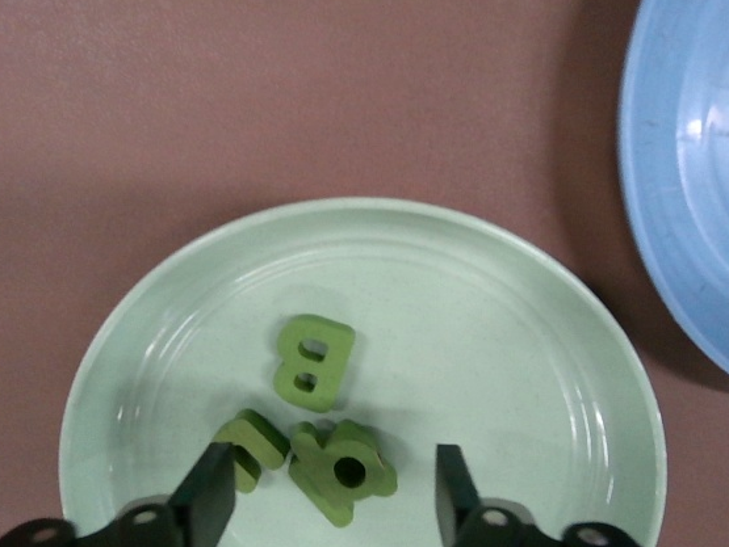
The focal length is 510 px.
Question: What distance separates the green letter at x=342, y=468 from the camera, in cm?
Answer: 17.0 centimeters.

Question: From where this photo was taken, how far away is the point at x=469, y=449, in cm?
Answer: 18.3 centimeters.

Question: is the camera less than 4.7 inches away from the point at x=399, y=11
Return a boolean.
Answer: False

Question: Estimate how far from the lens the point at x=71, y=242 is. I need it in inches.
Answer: 7.0 inches.

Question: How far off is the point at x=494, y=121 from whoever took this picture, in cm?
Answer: 16.6 centimeters.

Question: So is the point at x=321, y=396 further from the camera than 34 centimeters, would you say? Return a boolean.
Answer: False

